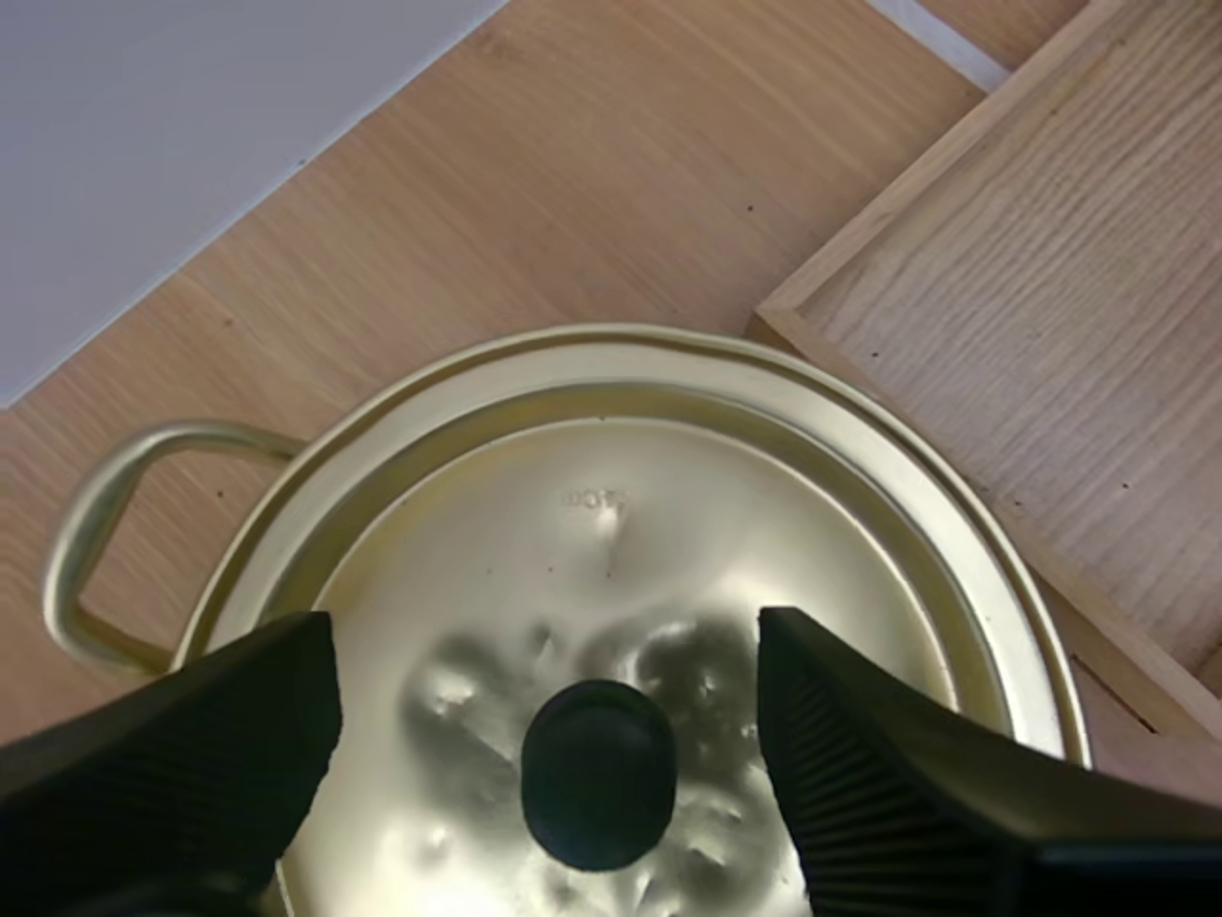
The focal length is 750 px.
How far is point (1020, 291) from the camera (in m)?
0.223
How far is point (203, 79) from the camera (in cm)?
25.7
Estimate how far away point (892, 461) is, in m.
0.146
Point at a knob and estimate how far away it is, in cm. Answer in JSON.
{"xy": [596, 774], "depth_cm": 10.9}
